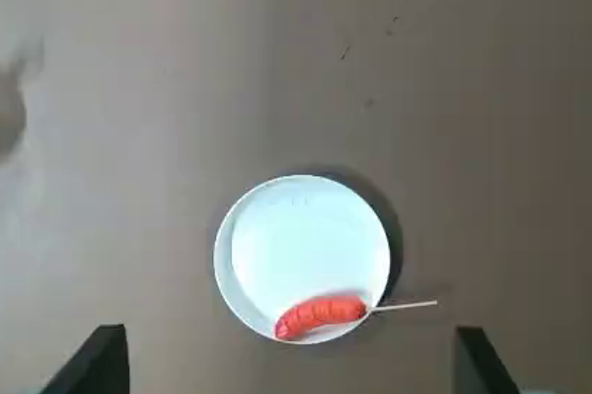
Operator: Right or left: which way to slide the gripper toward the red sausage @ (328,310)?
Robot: right
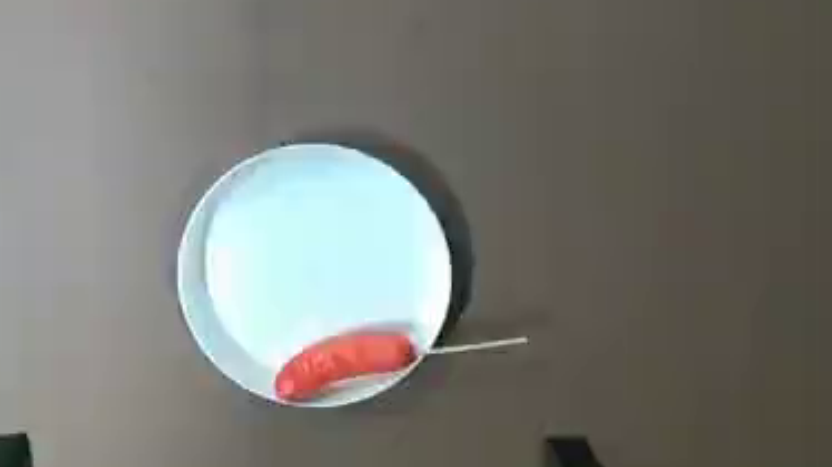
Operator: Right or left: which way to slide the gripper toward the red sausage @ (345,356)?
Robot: right
